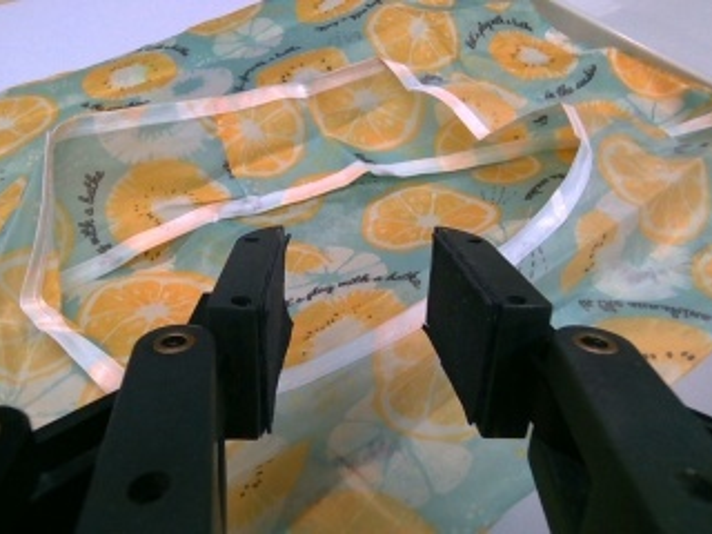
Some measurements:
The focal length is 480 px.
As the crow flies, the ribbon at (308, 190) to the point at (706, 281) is 0.143 m.
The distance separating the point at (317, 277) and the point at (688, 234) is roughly 0.134 m.
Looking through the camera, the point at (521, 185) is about 0.206 m away.
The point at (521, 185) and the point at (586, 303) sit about 0.067 m from each other.
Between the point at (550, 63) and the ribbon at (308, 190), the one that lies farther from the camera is the point at (550, 63).
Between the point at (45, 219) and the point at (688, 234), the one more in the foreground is the point at (45, 219).
